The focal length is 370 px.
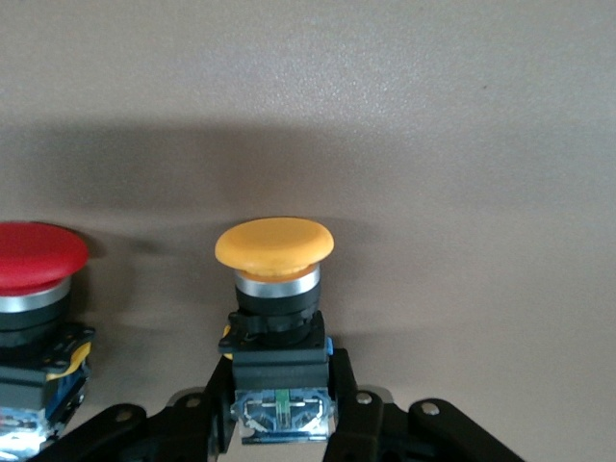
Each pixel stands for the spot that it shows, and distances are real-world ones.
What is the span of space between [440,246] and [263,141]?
0.08 metres

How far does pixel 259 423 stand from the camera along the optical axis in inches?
5.36

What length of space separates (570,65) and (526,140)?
2.9cm

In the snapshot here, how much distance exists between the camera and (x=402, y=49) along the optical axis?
0.13 m

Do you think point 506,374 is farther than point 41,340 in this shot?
Yes

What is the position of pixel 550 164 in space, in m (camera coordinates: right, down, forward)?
(0.094, -0.027, 0.144)

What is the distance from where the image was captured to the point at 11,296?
114 mm

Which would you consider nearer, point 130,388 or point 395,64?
point 395,64

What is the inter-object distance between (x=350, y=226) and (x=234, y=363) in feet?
0.21

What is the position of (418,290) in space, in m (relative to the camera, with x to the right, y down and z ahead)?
(0.045, 0.024, 0.154)

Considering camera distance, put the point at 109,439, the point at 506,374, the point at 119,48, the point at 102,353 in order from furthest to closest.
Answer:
1. the point at 506,374
2. the point at 102,353
3. the point at 119,48
4. the point at 109,439

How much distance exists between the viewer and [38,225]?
0.435ft

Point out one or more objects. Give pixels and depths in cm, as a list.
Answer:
- yellow cap [276, 252]: 12.3 cm
- red-capped button [34, 261]: 11.6 cm

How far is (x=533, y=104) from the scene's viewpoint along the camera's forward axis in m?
0.14

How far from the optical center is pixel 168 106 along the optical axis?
0.414ft

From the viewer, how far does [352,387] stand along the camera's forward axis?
126 millimetres

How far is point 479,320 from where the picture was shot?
161 mm
